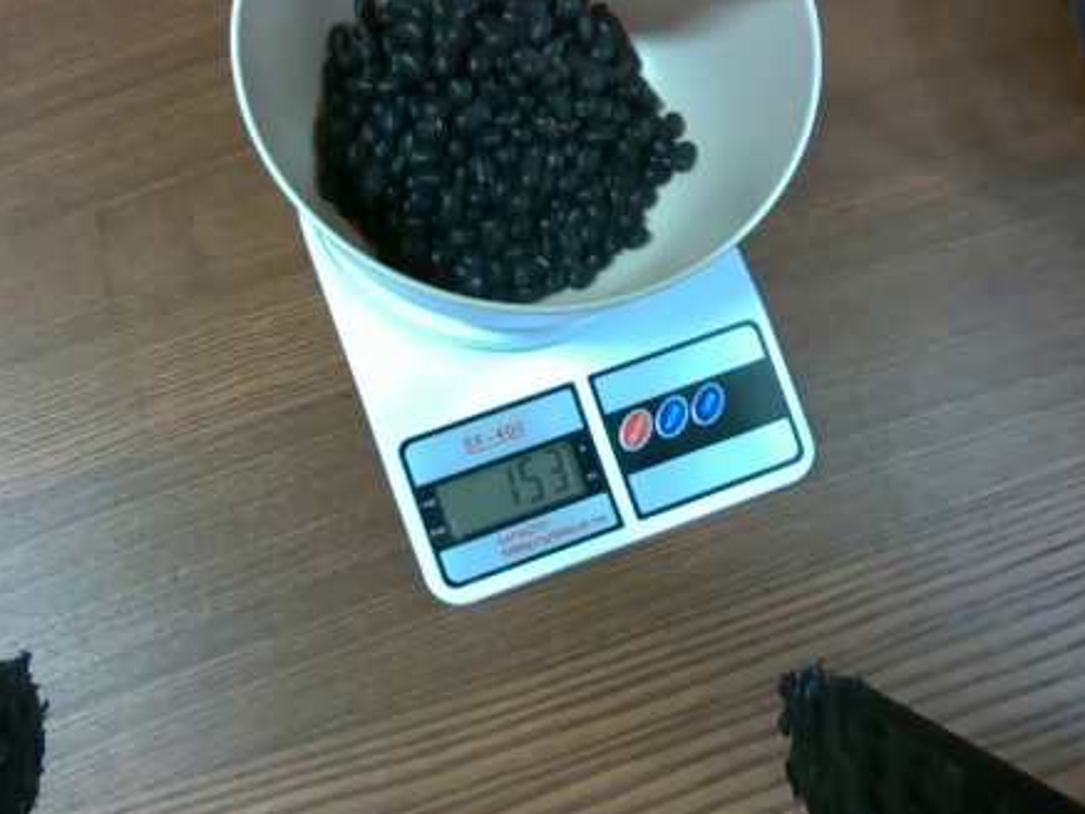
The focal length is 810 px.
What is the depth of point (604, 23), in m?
0.284
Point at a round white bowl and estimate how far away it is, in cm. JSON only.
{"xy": [721, 28], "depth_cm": 26.4}
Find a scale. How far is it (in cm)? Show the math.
Pixel: (572, 438)
Endpoints: (370, 419), (755, 288)
Span in the image = √((755 - 370)² + (419 - 288)²) = 407 px
Actual span ≈ 15.1 cm
Depth = focal length · actual span / span in the image = 810 · 15.1 / 407 = 30.1 cm
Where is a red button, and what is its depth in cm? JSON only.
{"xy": [639, 423], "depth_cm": 29.3}
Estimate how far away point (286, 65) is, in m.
0.255
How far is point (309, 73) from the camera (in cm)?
27.1
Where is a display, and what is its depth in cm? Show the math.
Pixel: (490, 497)
Endpoints: (446, 514), (576, 464)
Span in the image = √((576 - 446)² + (514 - 464)²) = 139 px
Actual span ≈ 5.0 cm
Depth = focal length · actual span / span in the image = 810 · 5.0 / 139 = 29.1 cm
